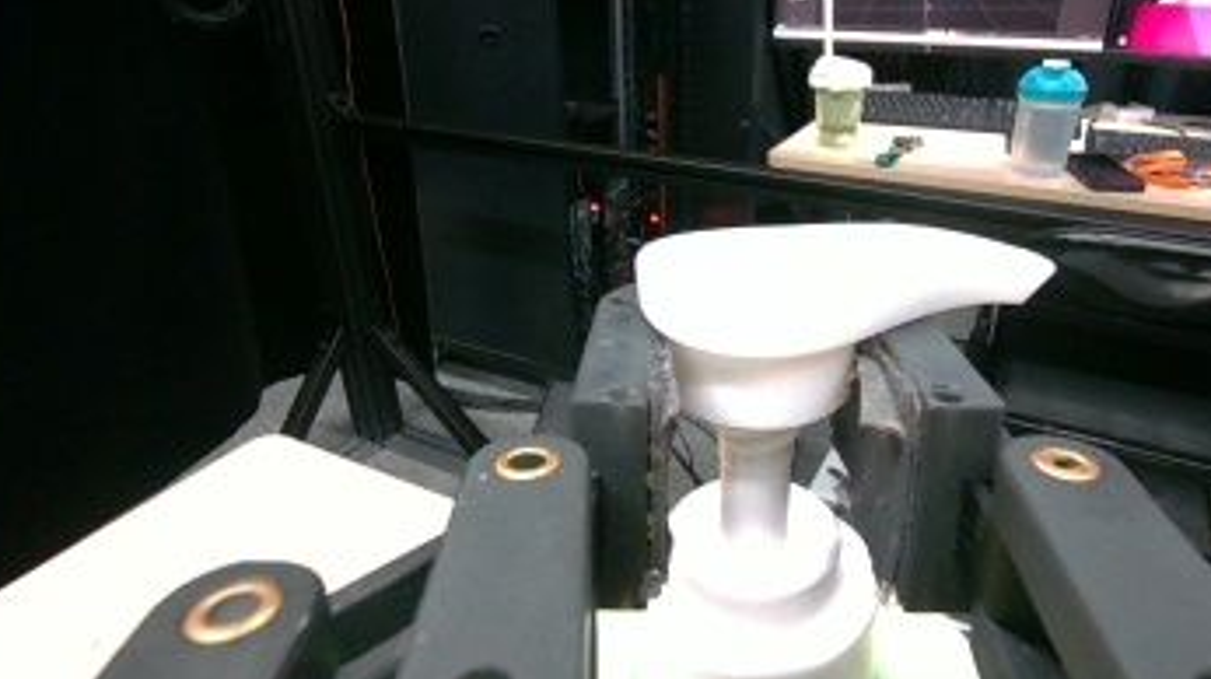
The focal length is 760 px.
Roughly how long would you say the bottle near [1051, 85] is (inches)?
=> 6.3
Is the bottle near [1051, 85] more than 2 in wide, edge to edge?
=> yes
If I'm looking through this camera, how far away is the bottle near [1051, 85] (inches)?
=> 40.5
